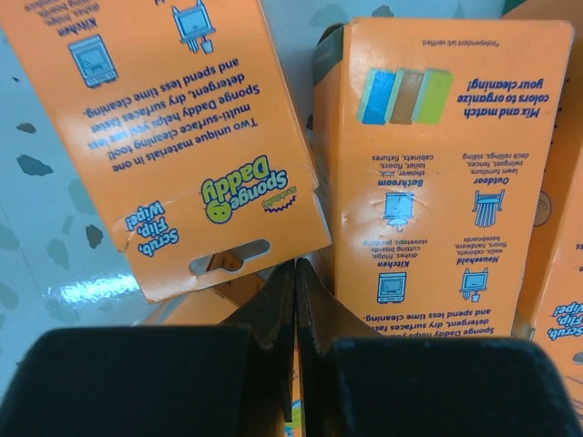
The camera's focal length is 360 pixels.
Prompt: Looking at this photo, is point <151, 237> or point <93, 306> farther from where the picture was taken? Answer in a sentence.
Response: The farther one is point <93, 306>.

Prompt: Looking at this photo, is point <79, 107> or point <448, 318> farther from where the picture was taken? Answer in a sentence.
Response: The farther one is point <448, 318>.

Prompt: Looking at this photo, is point <298, 265> or point <386, 335> farther from where the picture was taken? Answer in a sentence.
Response: The farther one is point <298, 265>.

Prompt: Say the depth of point <429, 269>. Answer in a sentence.
Response: Its depth is about 4.9 inches.

Prompt: What's the distance between point <429, 269> and point <93, 306>? Tell me briefly.
Response: ~6.9 inches

